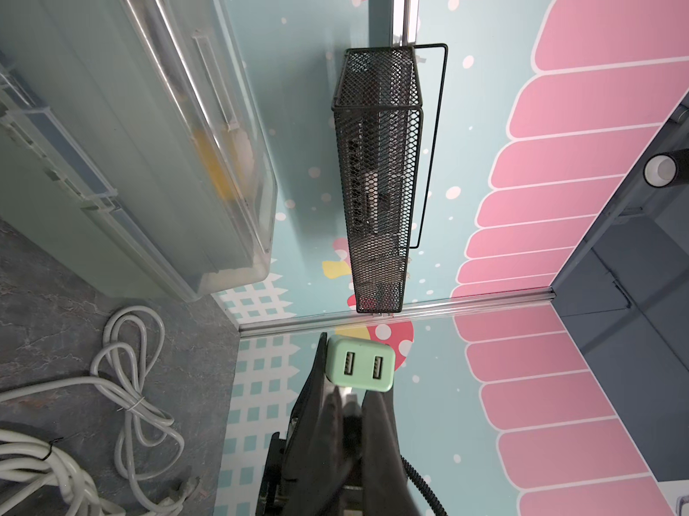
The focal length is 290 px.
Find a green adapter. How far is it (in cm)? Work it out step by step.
Pixel: (361, 360)
Endpoints: (326, 359), (394, 367)
Apparent size = sqrt((394 - 326)^2 + (367 - 359)^2) = 68 px
Actual size: about 4.3 cm
Depth = focal length * actual size / apparent size = 290 * 4.3 / 68 = 18.3 cm
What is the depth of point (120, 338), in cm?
39.0
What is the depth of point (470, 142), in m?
0.518
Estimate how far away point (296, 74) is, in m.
0.399
